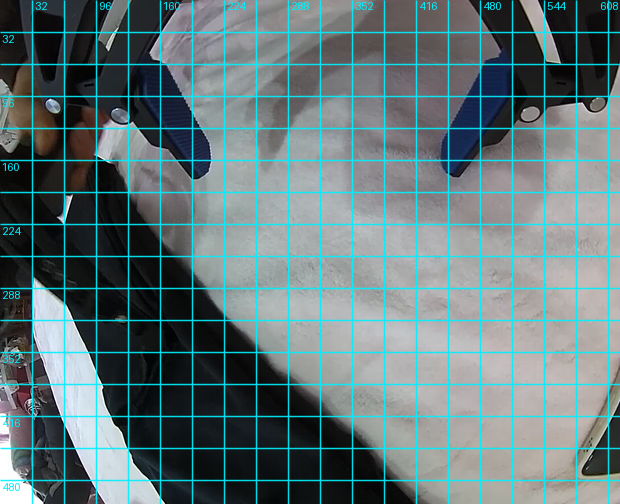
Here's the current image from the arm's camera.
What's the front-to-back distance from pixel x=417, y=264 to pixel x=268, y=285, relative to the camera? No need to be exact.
4 centimeters

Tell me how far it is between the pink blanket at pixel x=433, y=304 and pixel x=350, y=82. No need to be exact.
13 centimeters

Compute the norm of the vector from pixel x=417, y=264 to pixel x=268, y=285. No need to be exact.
8 centimeters

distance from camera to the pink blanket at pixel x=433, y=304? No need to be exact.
11 centimeters

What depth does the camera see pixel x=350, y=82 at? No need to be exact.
14 centimeters

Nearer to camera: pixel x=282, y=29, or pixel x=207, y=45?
pixel x=282, y=29

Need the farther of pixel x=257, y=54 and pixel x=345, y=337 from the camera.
pixel x=257, y=54

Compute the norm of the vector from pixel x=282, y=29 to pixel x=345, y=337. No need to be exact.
22 centimeters

